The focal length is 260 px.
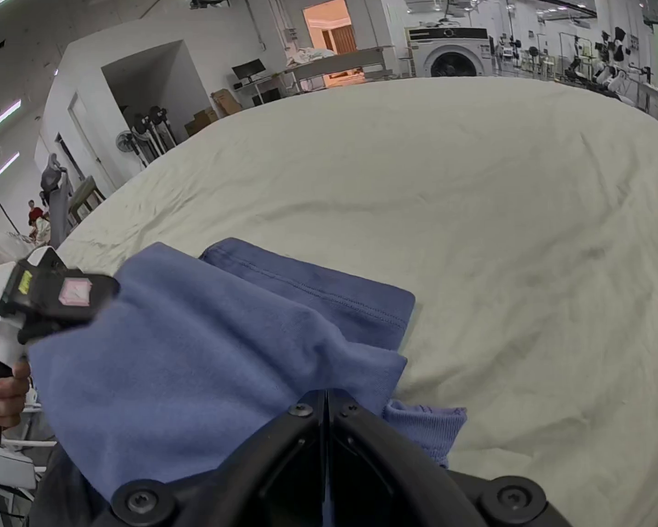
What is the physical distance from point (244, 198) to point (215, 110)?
5.845m

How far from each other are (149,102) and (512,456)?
297.12 inches

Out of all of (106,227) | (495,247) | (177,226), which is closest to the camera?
(495,247)

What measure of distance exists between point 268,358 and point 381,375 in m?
0.081

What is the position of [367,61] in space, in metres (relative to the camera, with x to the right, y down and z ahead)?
(0.290, -1.562, 1.632)

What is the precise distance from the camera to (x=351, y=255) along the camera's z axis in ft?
0.563

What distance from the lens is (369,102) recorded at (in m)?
0.500

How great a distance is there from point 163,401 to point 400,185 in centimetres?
26.8

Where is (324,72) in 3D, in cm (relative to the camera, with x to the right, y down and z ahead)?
(-4.2, -154.9, 176.3)

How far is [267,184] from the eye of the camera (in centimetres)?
29.3

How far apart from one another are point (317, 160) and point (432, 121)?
0.593 ft

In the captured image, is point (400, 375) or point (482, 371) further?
point (400, 375)

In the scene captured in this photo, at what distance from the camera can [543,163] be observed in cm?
19.5

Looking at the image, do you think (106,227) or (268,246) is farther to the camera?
(106,227)

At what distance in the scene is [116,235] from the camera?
0.367 meters

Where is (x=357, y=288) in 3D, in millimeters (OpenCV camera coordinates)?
(21, 18, 188)

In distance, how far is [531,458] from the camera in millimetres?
63

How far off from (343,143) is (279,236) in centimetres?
19.4

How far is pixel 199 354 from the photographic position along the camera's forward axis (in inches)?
7.14

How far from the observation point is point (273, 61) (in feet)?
17.013

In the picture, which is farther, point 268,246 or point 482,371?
point 268,246

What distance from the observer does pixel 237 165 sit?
39.1 centimetres

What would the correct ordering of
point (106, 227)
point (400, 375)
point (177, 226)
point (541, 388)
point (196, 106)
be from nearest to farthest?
point (541, 388) < point (400, 375) < point (177, 226) < point (106, 227) < point (196, 106)
